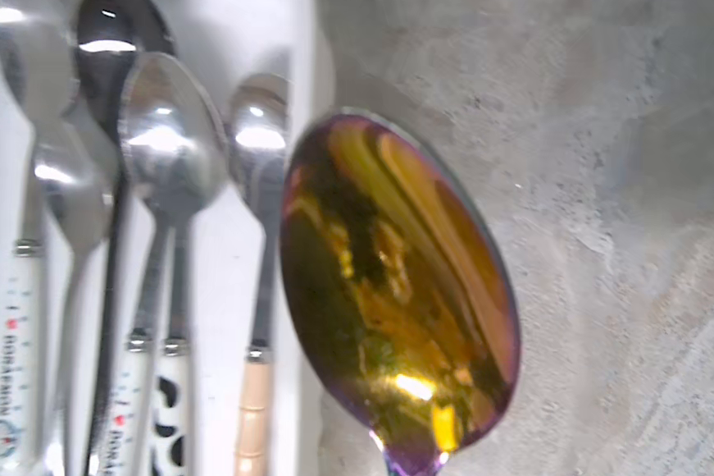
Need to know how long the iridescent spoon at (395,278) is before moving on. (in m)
I'd put the iridescent spoon at (395,278) at 0.056 m.

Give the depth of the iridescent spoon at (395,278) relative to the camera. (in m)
0.088 m.

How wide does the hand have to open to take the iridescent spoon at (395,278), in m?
Maybe 0.036 m.

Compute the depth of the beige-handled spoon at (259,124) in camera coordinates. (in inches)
I'd estimate 7.2 in.

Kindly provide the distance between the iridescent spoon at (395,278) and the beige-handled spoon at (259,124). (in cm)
I get 11.3 cm.

